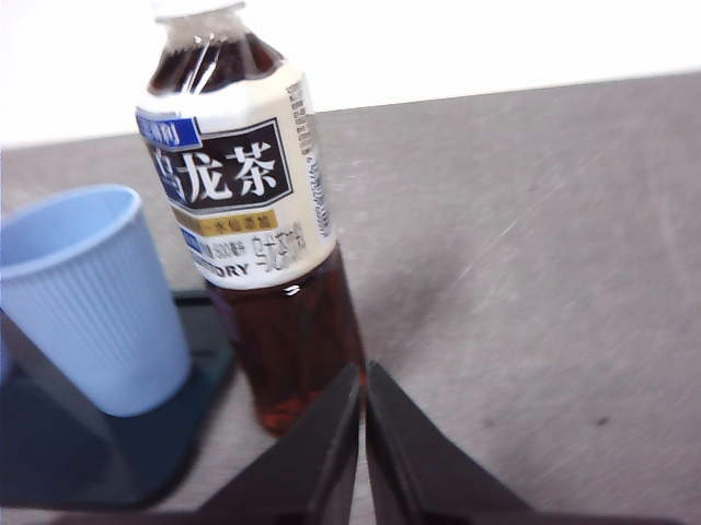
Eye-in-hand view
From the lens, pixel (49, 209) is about 0.273 meters away.
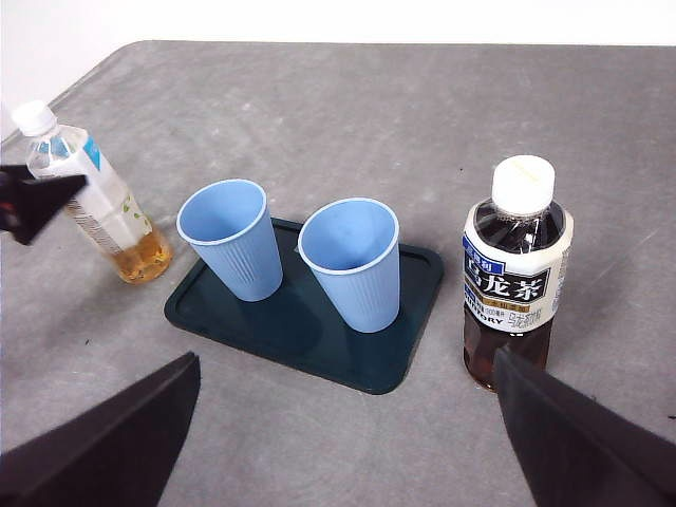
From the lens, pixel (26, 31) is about 0.903 meters away.
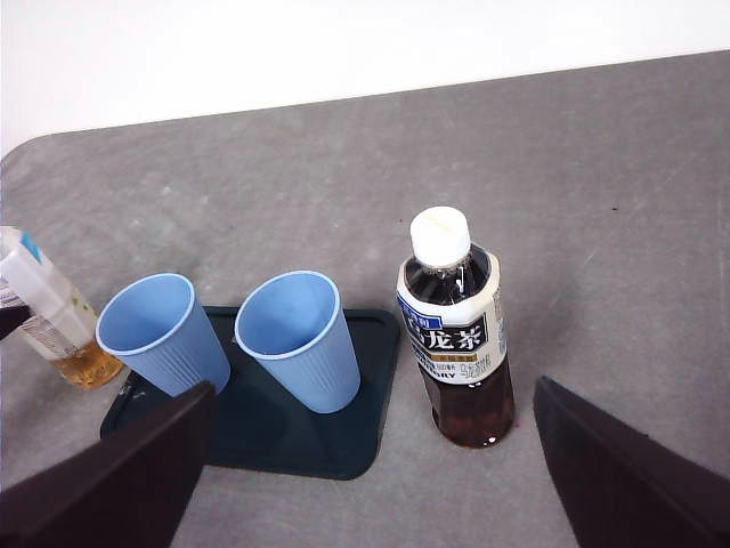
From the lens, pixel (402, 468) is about 0.397 meters away.
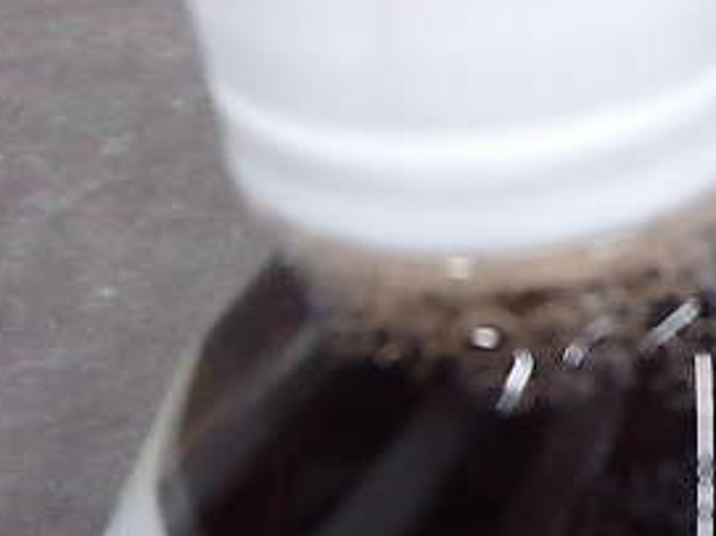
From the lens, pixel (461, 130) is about 0.064 meters away.
